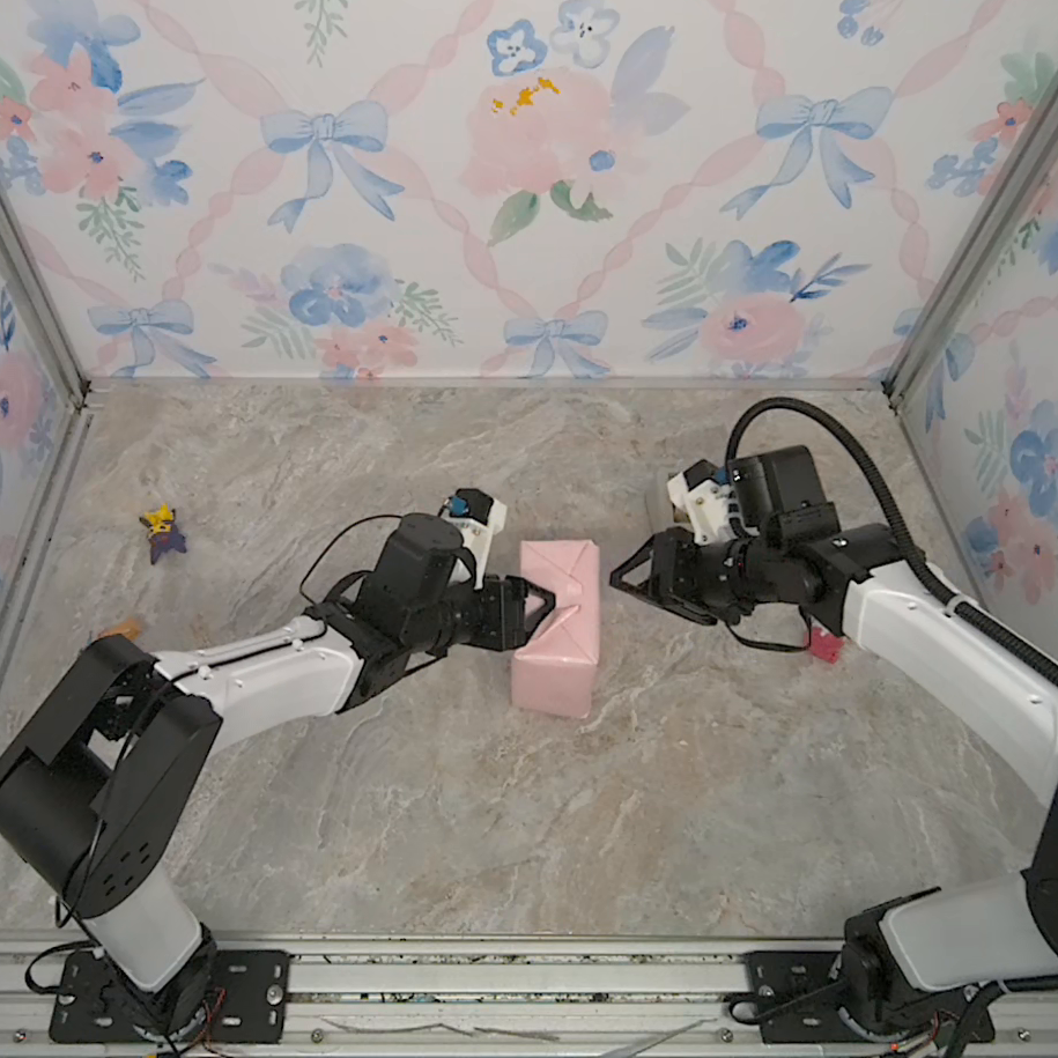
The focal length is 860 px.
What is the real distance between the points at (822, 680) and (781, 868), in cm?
21.8
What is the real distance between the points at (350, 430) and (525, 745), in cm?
50.0
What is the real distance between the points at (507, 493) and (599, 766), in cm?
37.2
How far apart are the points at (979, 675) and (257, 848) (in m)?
0.644
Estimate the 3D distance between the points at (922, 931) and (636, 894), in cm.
26.2
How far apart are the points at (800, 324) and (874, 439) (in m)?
0.190
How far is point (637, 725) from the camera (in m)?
0.925
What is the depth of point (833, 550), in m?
0.627
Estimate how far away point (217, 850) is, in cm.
83.8
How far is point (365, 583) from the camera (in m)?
0.721
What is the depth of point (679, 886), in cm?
82.1
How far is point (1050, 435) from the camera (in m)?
0.992
